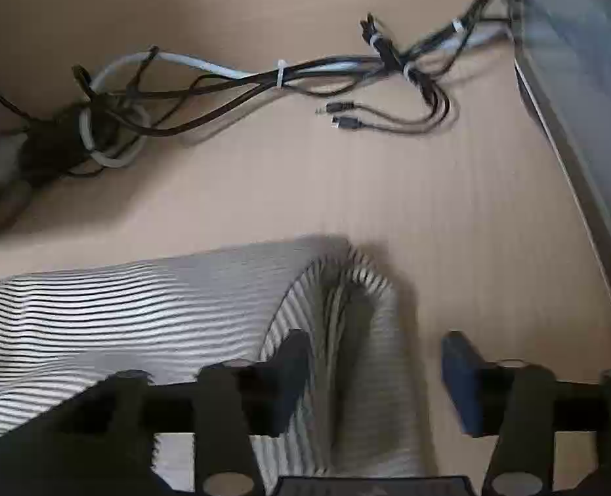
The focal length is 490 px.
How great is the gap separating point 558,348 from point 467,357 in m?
0.13

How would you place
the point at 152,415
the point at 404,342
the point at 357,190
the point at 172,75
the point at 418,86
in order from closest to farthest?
the point at 152,415 < the point at 404,342 < the point at 357,190 < the point at 418,86 < the point at 172,75

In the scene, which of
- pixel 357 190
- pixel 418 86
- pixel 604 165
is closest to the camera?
pixel 604 165

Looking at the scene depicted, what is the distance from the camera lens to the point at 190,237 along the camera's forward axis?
0.34m

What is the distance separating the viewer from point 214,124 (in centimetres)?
42.5

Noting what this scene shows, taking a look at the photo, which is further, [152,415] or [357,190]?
[357,190]

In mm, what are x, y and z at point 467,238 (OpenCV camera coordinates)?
(91, -5, 266)

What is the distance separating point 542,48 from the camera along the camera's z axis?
0.808 ft

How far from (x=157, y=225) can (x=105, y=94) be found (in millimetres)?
122

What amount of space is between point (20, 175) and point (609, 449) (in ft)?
1.85

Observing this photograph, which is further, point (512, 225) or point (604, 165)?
point (512, 225)

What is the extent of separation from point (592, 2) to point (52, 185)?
490 mm

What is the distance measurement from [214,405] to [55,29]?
0.48 metres

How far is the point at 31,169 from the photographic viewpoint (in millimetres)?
457

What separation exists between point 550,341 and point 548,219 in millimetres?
78

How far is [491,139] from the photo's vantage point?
30.9 centimetres

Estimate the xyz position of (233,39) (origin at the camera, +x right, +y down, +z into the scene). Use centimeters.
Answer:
(-6.9, -18.6, 41.4)

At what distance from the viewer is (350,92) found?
38.8 cm

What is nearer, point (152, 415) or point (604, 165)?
point (152, 415)

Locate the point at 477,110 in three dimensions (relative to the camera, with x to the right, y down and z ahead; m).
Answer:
(0.123, -0.100, 0.332)

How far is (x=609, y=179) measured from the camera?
181 mm

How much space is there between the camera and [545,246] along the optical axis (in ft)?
0.80

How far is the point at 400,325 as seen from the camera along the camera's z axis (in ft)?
0.79
